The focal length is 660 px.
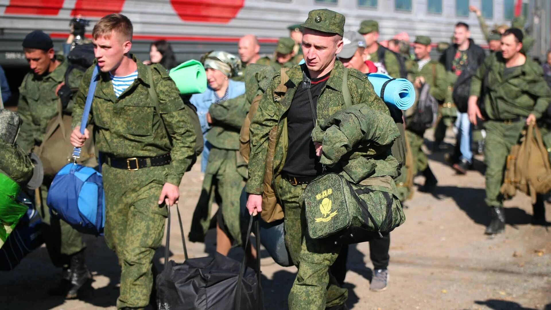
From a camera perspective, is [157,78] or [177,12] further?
[177,12]

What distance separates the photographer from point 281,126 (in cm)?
388

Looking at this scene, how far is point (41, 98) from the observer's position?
584 centimetres

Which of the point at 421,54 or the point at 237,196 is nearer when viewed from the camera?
the point at 237,196

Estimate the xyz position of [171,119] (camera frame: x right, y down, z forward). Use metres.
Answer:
(-0.69, -0.23, 4.40)

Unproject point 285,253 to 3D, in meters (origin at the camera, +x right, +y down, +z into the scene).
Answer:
(0.07, 0.63, 4.24)

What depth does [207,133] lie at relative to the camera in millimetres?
6051

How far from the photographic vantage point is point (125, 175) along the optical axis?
4.41m

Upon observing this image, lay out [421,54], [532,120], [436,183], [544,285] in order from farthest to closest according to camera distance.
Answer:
[421,54], [436,183], [532,120], [544,285]

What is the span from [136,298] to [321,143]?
168cm

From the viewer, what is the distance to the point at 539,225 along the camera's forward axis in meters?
7.56

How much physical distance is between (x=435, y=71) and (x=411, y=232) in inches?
132

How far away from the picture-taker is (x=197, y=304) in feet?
12.5

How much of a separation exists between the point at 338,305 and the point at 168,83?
72.5 inches

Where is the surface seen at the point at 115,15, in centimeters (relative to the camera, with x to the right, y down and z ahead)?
(-105, -91, 436)

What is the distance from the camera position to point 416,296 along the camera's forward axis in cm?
548

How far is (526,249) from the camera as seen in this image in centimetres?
672

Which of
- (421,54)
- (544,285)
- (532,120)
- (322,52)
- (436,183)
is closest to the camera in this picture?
(322,52)

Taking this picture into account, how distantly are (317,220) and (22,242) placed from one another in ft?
7.64

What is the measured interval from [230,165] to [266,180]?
182 centimetres

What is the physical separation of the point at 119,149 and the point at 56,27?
5.27 m

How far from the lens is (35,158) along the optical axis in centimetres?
457

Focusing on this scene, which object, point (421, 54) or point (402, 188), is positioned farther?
point (421, 54)
